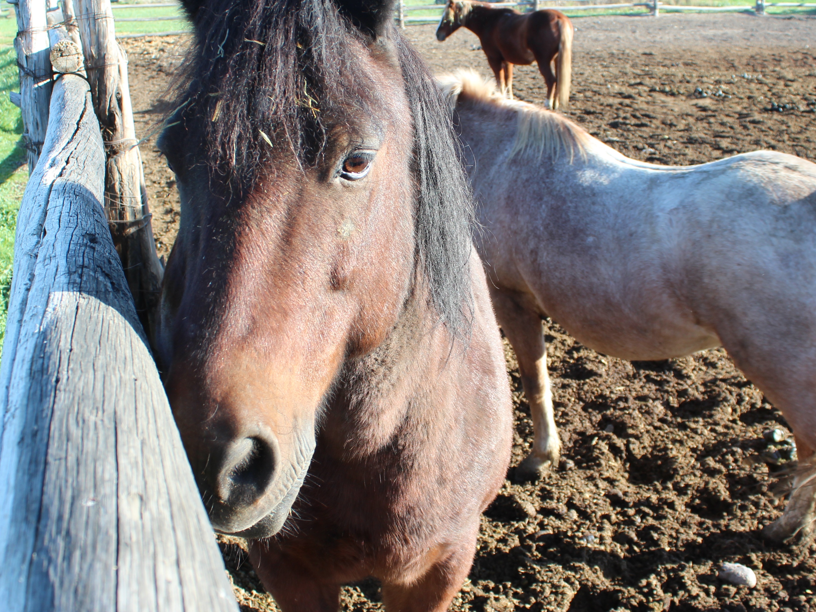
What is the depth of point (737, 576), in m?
2.891
